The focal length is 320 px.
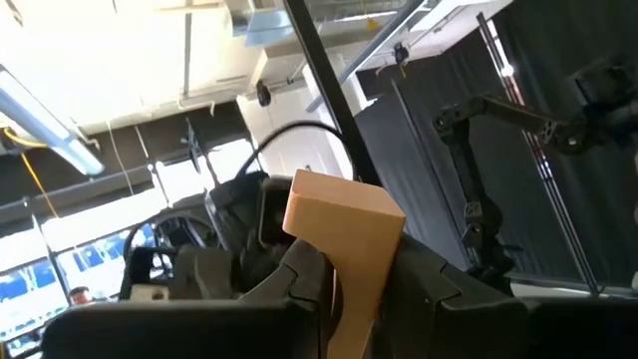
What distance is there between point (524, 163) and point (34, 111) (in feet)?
10.347

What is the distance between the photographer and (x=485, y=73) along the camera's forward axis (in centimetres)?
195.0

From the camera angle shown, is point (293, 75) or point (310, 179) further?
point (293, 75)

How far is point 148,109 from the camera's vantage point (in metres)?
4.200

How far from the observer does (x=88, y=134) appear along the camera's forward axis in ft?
12.900

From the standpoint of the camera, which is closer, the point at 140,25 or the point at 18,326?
the point at 140,25

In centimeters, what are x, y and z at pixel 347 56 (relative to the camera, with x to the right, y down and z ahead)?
(32.5, -162.1, 414.0)

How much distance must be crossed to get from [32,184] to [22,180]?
0.095 meters

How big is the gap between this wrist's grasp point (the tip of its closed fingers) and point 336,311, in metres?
0.029

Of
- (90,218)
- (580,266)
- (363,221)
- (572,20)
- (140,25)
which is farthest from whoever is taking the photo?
(90,218)

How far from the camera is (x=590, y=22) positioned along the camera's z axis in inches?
58.48

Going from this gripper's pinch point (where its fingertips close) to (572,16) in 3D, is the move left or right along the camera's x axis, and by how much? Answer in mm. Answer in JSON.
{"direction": "right", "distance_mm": 1191}

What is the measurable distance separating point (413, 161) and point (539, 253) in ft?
3.633

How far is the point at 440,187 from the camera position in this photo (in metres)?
2.550

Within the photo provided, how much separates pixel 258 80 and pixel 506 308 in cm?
467.5

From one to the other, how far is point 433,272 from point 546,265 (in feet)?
8.218

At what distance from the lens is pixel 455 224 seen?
254.2 centimetres

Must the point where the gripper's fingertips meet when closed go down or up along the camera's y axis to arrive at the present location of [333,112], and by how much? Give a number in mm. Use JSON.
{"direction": "up", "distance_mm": 161}

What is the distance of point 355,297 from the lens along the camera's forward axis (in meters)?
0.085

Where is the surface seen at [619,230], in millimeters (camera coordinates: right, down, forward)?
(1550, 252, 1666)

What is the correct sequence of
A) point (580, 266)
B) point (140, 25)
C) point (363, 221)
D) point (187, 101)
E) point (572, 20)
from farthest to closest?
point (187, 101), point (140, 25), point (580, 266), point (572, 20), point (363, 221)

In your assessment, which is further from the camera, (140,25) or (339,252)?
(140,25)

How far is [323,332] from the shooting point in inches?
2.64

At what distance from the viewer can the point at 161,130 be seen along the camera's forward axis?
4.353m

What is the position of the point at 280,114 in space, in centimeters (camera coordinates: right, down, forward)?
(-60.8, -100.2, 474.1)

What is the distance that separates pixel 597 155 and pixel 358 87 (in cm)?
278.8

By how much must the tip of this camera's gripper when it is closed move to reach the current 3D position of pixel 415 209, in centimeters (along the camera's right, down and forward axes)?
(82.8, 22.7, 280.0)
